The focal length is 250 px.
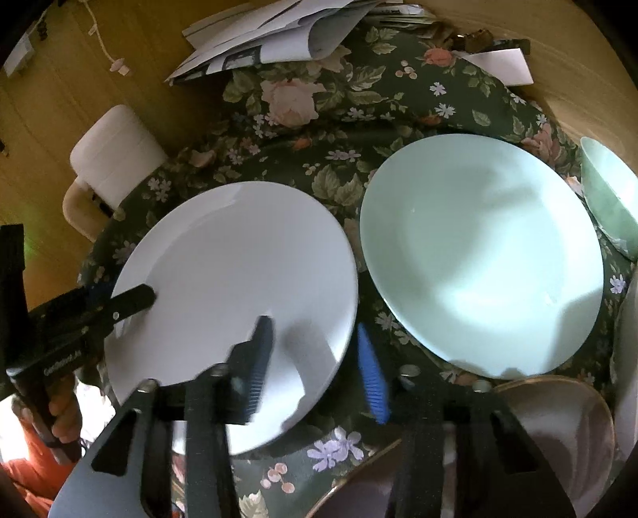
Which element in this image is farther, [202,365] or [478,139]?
[478,139]

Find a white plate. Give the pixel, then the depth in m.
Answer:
(239,290), 0.151 m

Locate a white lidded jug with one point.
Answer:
(116,155)

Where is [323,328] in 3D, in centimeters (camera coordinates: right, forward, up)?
(0.5, 11.7, -3.1)

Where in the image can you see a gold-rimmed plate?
(558, 434)

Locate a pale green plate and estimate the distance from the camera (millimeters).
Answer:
(483, 255), 127 millimeters

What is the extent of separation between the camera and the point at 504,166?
0.145 metres

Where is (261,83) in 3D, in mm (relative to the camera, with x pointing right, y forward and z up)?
(-45, 171, 158)

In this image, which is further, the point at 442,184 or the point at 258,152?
the point at 258,152

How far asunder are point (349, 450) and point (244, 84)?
0.917 feet

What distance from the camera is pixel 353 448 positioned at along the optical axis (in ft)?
0.309

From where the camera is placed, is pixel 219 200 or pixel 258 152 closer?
pixel 219 200

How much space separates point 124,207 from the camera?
17.4 centimetres

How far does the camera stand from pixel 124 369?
0.130 m

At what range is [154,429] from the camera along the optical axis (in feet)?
0.160

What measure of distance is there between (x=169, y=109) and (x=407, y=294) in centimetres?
30.7

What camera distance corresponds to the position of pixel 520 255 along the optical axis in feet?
0.386

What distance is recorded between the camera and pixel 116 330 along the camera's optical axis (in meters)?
0.152

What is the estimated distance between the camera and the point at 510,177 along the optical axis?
143 millimetres

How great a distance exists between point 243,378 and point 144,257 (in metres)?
0.175

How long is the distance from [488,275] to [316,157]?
16.8 cm

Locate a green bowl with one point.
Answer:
(610, 195)
